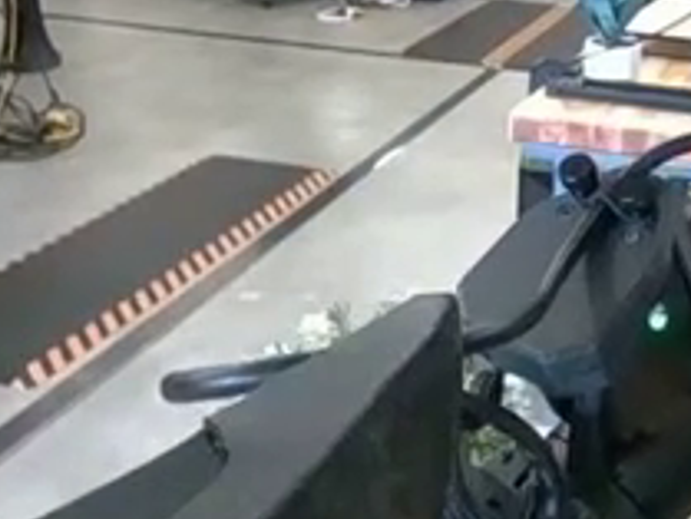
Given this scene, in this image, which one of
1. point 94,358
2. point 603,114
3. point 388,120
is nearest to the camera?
point 603,114

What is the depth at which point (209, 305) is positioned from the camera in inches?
118.22

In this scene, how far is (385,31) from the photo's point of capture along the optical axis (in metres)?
5.422

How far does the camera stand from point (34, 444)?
8.172ft

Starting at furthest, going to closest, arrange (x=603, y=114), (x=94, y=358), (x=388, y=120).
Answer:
(x=388, y=120), (x=94, y=358), (x=603, y=114)

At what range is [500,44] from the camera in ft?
17.039

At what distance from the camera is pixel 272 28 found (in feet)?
18.080

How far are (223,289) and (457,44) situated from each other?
8.376 ft

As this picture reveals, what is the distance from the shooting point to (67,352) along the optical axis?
9.263 feet

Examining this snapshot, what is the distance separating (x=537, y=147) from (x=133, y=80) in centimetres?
330.8

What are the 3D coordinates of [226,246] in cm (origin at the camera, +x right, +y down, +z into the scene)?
(-32.0, -4.5, 331.3)

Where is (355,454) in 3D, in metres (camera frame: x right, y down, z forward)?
(0.001, 0.013, 0.077)

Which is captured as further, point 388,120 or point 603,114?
point 388,120

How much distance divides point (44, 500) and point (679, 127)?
142.4 cm

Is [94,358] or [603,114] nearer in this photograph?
[603,114]

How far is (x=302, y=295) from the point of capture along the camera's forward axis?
9.874ft

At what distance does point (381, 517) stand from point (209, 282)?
3058 millimetres

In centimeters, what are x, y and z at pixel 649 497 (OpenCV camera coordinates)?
(11.1, 8.8, 38.8)

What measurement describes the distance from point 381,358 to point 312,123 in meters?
4.202

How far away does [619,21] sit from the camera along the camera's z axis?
1869 mm

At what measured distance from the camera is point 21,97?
4.448 metres

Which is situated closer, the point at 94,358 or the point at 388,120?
the point at 94,358

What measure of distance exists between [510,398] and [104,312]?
2697 millimetres
